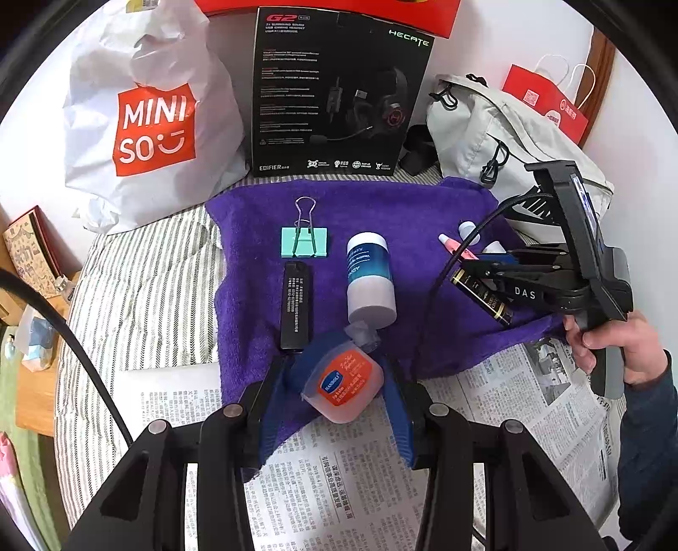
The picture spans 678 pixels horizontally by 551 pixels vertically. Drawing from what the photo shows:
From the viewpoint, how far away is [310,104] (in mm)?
247

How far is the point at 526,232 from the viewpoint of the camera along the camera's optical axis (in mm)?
336

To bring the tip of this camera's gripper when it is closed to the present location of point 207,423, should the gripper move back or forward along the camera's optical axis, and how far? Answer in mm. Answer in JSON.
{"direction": "back", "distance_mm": 64}

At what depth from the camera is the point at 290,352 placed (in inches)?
7.05

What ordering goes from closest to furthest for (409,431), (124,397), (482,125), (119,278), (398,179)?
(409,431) < (124,397) < (119,278) < (482,125) < (398,179)

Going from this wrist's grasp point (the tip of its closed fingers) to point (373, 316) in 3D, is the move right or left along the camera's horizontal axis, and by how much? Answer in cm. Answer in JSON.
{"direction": "right", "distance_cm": 2.7}

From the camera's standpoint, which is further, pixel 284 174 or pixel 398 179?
pixel 398 179

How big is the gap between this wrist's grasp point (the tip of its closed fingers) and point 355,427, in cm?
6.6

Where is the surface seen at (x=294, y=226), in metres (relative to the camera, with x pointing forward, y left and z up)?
(0.259, 0.042, 0.070)

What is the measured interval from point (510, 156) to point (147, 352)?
47.2 cm

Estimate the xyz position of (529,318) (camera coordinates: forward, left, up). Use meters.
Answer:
(0.232, -0.218, -0.027)

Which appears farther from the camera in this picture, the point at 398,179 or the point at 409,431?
the point at 398,179

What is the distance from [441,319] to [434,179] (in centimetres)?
28.3

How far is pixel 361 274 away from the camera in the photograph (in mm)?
192

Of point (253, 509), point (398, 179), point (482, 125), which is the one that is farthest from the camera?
point (398, 179)

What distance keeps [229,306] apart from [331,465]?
0.411 feet

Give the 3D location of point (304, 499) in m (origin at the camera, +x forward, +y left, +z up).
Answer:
(0.128, 0.020, -0.131)

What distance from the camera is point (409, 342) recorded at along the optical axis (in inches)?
7.86

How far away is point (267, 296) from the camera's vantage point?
0.202 m

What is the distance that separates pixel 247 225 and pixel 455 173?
309 millimetres

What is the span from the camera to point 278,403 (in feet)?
0.300

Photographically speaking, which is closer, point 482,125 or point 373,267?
point 373,267

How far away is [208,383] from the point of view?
0.162 meters

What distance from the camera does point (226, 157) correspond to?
255 mm

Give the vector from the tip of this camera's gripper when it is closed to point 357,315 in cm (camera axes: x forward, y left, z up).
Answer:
(4.9, -1.6, 2.0)

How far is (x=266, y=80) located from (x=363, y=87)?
0.116 metres

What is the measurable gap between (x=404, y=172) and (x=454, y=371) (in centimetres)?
33.6
